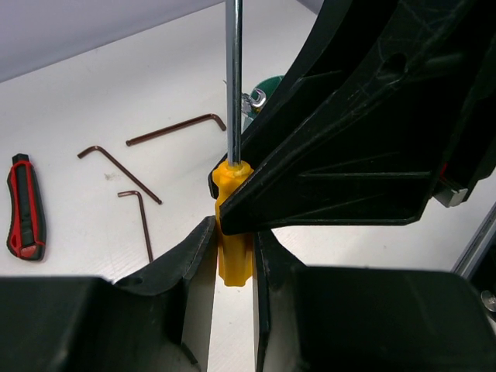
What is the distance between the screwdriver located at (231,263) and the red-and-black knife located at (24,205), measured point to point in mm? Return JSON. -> {"value_mm": 372}
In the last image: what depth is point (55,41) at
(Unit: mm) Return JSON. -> {"value_mm": 527}
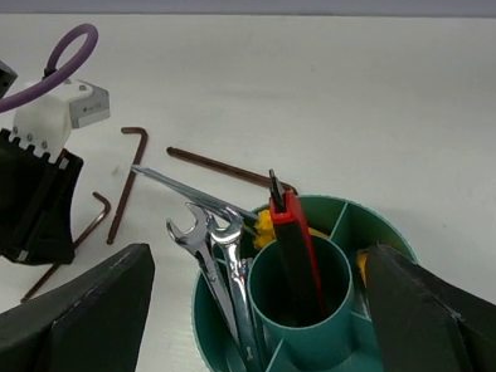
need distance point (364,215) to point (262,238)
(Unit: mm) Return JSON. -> {"value_mm": 72}
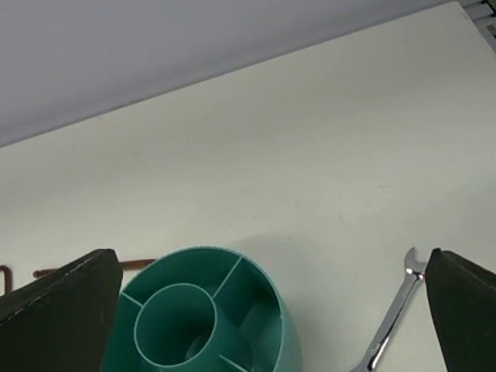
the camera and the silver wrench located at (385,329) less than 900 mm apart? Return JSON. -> {"value": true}
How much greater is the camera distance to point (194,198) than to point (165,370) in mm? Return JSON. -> {"value_mm": 225}
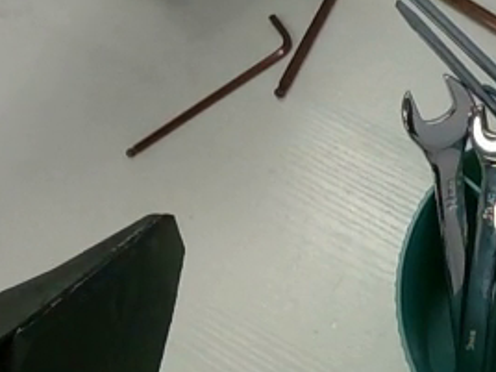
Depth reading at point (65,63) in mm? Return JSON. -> {"value_mm": 516}
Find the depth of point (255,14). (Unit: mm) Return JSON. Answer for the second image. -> {"value_mm": 657}
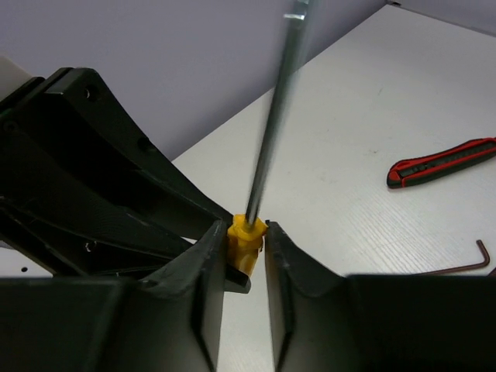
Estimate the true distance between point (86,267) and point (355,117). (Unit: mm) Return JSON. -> {"value_mm": 494}
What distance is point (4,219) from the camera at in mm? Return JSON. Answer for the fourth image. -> {"value_mm": 479}
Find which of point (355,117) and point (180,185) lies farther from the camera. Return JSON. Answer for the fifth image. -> {"value": "point (355,117)"}
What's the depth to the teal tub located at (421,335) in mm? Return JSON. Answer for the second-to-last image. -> {"value_mm": 295}
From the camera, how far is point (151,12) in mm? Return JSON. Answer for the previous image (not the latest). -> {"value_mm": 510}
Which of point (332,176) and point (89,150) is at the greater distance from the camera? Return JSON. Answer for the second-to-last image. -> {"value": "point (89,150)"}
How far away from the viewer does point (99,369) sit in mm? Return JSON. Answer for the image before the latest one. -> {"value_mm": 113}
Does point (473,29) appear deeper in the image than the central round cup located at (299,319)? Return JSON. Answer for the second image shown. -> {"value": true}
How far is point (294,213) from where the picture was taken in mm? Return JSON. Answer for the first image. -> {"value_mm": 119}
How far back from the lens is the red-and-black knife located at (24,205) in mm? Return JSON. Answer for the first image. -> {"value_mm": 385}
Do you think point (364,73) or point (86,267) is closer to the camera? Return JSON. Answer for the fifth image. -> {"value": "point (86,267)"}
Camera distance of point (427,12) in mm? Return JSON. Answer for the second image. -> {"value_mm": 579}
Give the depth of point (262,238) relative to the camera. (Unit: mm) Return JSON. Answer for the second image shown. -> {"value_mm": 351}
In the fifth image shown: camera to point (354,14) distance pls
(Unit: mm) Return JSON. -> {"value_mm": 679}
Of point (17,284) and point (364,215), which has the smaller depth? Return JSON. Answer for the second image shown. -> {"value": "point (364,215)"}
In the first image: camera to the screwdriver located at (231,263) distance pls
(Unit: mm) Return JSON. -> {"value_mm": 139}
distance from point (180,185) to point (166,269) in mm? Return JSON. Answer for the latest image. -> {"value_mm": 72}
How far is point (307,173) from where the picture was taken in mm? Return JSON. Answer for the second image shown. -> {"value_mm": 476}
